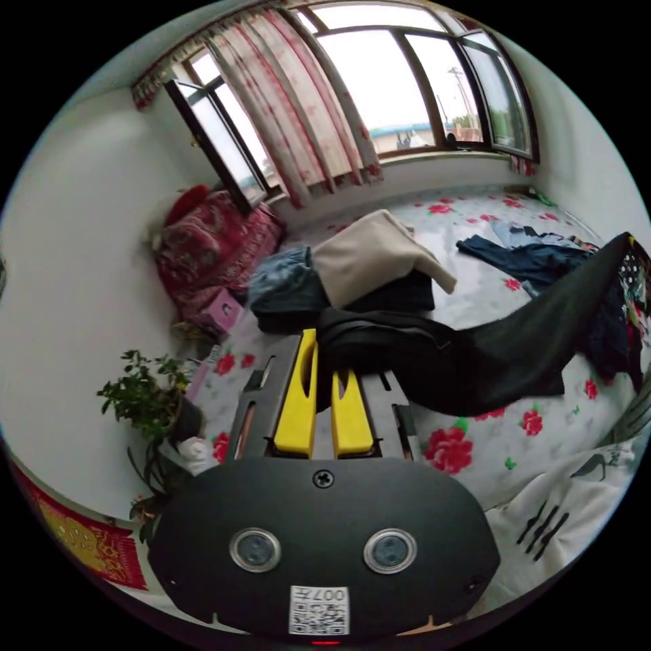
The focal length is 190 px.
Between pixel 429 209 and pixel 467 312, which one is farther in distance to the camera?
pixel 429 209

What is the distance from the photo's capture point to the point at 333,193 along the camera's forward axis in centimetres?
137.6

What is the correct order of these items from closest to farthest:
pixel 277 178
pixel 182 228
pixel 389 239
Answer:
pixel 389 239 → pixel 182 228 → pixel 277 178

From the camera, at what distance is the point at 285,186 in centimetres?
132.1

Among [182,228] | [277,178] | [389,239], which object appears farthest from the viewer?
[277,178]

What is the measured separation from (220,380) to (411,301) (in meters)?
0.92

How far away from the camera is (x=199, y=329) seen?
1042mm

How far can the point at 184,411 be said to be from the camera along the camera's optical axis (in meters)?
0.61

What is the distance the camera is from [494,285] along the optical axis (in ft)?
2.04

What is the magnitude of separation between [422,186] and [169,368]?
2.19 meters

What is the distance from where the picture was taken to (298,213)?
1.56 m

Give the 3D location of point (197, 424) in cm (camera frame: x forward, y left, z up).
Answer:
(67.3, 59.8, -42.4)

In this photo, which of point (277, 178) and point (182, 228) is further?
point (277, 178)

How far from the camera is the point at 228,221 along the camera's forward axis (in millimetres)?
1069

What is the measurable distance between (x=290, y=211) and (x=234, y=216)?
1.966ft

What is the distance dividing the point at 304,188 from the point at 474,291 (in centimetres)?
148.0

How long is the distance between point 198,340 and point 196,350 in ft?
0.29

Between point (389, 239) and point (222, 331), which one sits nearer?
point (389, 239)

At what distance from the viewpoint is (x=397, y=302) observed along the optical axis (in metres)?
0.58

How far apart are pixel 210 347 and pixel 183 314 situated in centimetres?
35.0

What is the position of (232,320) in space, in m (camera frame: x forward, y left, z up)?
(1.057, 0.584, 0.056)

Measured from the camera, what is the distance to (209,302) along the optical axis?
95.2 cm

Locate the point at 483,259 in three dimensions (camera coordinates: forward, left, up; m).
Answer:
(0.720, -0.753, 0.346)
